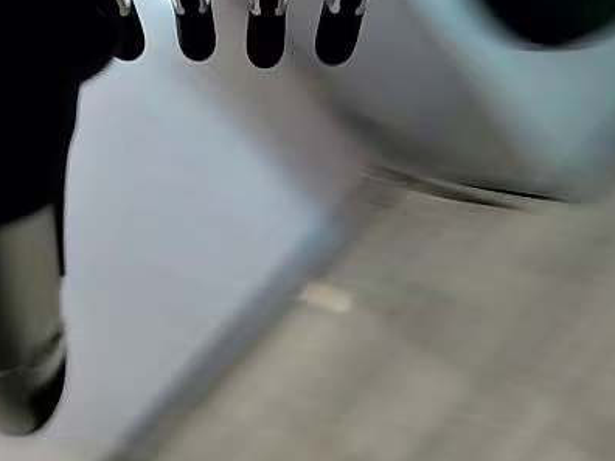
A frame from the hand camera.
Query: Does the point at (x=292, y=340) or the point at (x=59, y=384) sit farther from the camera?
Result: The point at (x=292, y=340)
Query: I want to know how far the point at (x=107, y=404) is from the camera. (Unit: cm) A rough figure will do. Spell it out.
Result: One hundred thirteen centimetres
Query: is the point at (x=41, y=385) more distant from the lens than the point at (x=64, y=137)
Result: Yep
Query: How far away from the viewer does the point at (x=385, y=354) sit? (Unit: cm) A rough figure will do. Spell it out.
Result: Ninety centimetres
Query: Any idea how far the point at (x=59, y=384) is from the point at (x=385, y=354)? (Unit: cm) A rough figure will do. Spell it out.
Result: Eighty-four centimetres
